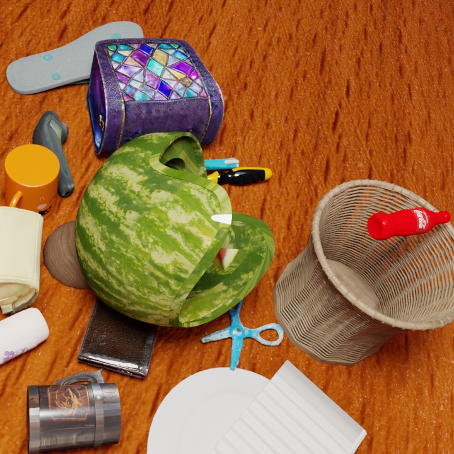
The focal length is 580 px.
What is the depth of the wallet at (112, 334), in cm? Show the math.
Opposite edges: (85, 330), (153, 350)
Actual size parallel to the image plane: about 9.9 cm
Size in the image = sqrt((153 - 85)^2 + (350 - 330)^2) = 71 px
Depth = focal length * actual size / size in the image = 580 * 9.9 / 71 = 80.9 cm
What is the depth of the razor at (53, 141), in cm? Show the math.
Opposite edges: (51, 110), (61, 196)
Actual size parallel to the image plane: about 14.1 cm
Size in the image = sqrt((61 - 51)^2 + (196 - 110)^2) = 87 px
Depth = focal length * actual size / size in the image = 580 * 14.1 / 87 = 94.0 cm
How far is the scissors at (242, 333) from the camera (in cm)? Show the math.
Opposite edges: (276, 323), (231, 369)
Actual size parallel to the image plane: about 9.6 cm
Size in the image = sqrt((276 - 231)^2 + (369 - 323)^2) = 64 px
Depth = focal length * actual size / size in the image = 580 * 9.6 / 64 = 87.0 cm
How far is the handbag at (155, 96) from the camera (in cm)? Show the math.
Opposite edges: (86, 97), (222, 97)
Actual size parallel to the image plane: about 23.2 cm
Size in the image = 222 - 86 = 136 px
Depth = focal length * actual size / size in the image = 580 * 23.2 / 136 = 98.9 cm
